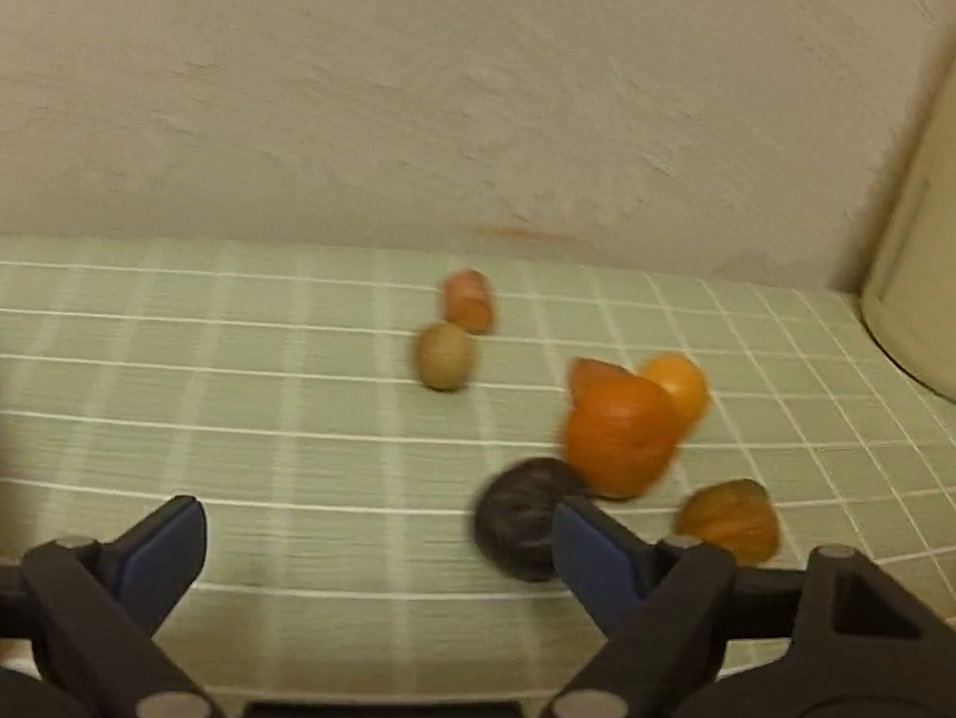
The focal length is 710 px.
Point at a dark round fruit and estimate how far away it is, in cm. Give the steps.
Position in the image: (509, 520)
Edges: (502, 569), (549, 456)
Size in pixels = √((549 − 502)² + (569 − 456)²) = 122 px
Actual size ≈ 3.8 cm
Distance from the camera = focal length × actual size / size in pixels = 710 × 3.8 / 122 = 22.1 cm
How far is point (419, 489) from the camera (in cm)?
24.1
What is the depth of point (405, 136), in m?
0.364
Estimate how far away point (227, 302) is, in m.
0.319
